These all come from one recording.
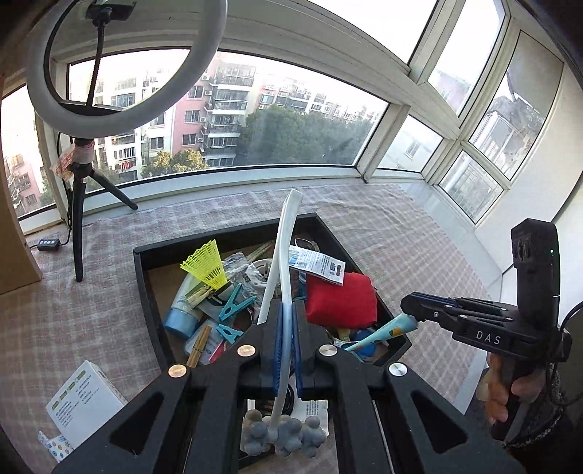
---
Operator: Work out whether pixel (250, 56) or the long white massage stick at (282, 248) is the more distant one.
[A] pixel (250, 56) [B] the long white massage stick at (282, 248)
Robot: A
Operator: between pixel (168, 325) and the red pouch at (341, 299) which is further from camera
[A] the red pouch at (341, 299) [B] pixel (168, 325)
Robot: A
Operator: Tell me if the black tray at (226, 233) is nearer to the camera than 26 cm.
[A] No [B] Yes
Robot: A
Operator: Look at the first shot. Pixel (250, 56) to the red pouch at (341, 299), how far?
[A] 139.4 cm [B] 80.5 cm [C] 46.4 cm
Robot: C
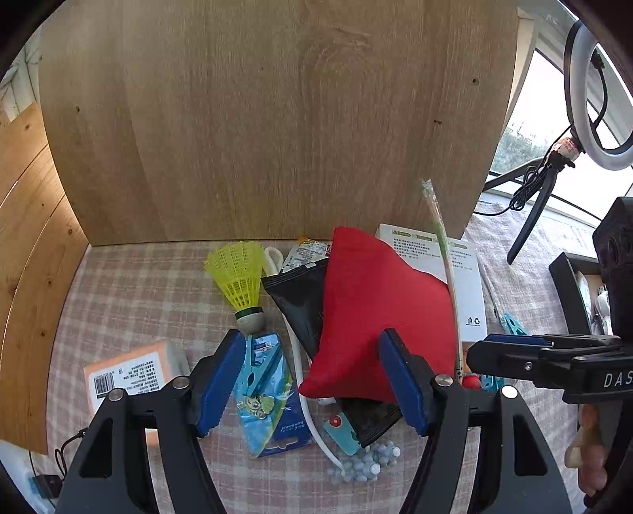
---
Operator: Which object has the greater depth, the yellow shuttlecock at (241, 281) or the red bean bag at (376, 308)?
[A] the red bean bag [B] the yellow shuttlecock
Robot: B
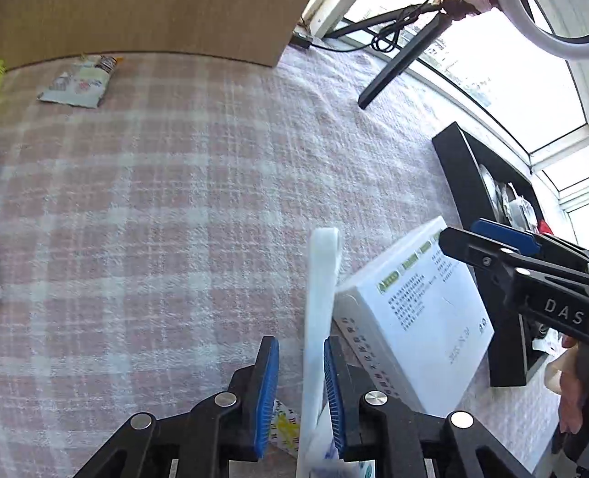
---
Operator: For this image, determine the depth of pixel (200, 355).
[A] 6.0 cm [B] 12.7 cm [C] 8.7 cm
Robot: B
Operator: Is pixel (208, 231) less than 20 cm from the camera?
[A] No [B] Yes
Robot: B
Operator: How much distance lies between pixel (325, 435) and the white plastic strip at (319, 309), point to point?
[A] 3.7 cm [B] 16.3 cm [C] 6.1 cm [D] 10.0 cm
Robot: C
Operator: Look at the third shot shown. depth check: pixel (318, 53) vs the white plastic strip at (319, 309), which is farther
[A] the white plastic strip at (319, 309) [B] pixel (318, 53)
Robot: B
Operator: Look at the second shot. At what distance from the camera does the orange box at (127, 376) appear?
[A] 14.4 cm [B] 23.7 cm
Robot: A
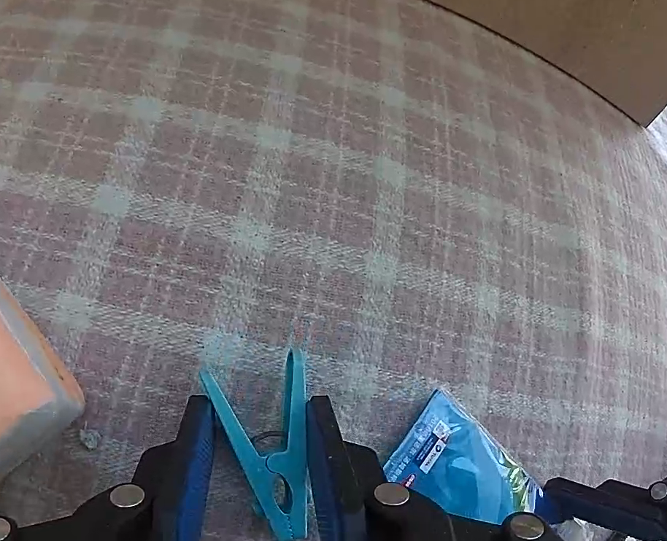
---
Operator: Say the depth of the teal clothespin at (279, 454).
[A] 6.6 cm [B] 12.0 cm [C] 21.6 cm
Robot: B
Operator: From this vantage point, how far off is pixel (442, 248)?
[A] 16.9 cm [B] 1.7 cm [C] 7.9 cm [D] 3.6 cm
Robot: A
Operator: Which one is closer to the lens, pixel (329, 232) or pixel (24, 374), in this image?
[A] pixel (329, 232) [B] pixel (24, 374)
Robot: B
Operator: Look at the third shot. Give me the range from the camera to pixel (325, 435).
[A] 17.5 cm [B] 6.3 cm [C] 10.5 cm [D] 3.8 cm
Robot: C
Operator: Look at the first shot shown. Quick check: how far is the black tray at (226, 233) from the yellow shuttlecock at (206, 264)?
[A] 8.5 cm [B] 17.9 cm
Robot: A
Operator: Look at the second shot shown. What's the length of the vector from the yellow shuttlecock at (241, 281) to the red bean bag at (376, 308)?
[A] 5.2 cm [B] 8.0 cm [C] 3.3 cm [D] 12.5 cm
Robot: D
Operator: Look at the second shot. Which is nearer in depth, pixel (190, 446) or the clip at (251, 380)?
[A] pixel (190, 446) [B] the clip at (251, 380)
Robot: A
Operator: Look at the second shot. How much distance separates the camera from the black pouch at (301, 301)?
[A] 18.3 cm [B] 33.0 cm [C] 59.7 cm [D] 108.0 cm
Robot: A
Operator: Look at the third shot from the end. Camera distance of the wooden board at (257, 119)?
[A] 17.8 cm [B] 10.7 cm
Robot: A
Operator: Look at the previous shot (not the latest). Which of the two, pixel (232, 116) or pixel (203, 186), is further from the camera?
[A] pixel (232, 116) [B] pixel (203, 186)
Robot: A
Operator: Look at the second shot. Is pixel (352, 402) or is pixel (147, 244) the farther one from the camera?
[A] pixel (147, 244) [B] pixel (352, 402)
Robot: A
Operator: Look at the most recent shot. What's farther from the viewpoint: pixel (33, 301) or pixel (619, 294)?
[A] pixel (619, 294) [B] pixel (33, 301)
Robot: A
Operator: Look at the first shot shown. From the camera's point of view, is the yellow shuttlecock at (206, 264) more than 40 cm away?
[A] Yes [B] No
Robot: B
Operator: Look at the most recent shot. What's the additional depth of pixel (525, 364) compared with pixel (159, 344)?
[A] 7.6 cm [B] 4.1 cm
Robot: B
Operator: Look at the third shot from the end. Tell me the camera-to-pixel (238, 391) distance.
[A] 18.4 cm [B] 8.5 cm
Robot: A
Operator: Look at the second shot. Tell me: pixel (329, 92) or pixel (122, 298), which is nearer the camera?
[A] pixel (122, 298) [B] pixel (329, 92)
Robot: B
